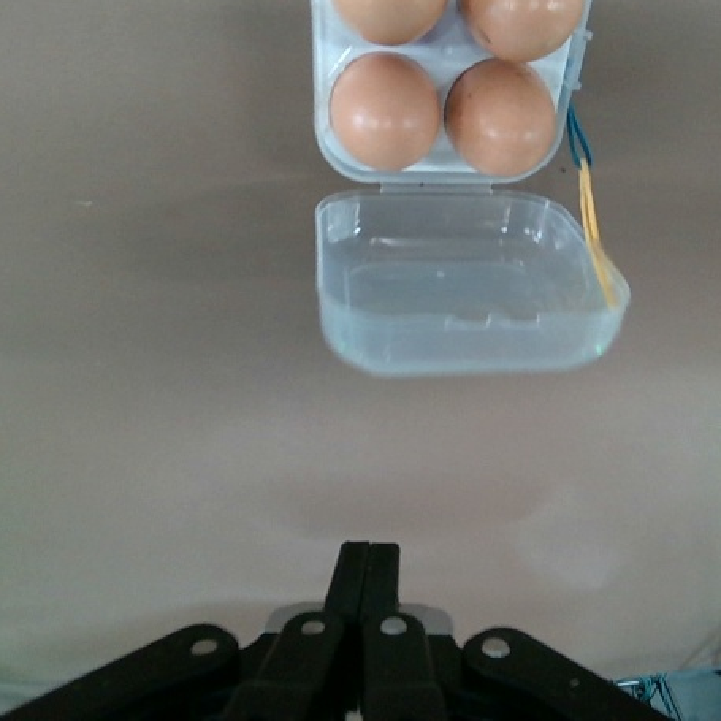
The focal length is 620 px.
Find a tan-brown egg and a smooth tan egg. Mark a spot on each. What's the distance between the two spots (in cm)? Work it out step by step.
Tan-brown egg: at (501, 111), depth ≈ 24.0 cm
Smooth tan egg: at (392, 0), depth ≈ 20.7 cm
Difference in the image plane ≈ 4.9 cm
Depth difference = 24.0 − 20.7 = 3.3 cm
Straight-line distance = √(difference in the image plane² + depth difference²) = √(4.9² + 3.3²) = 5.9 cm
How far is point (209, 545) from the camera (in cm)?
46.8
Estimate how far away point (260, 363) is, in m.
0.364
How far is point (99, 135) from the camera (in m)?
0.271
